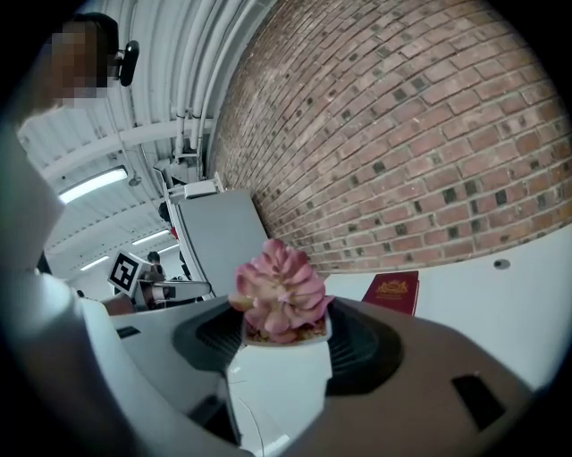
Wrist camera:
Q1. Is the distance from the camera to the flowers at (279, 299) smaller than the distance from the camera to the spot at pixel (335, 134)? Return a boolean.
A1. True

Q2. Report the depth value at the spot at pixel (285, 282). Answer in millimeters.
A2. The camera is 76 mm from the spot at pixel (285, 282).

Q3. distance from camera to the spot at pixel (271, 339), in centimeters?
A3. It's roughly 6.9 cm from the lens.

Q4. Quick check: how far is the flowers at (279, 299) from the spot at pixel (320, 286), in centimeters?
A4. Looks like 2.6 cm.

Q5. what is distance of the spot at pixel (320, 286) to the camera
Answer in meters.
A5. It's about 0.078 m away.

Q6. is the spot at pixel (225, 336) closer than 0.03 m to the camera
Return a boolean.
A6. False

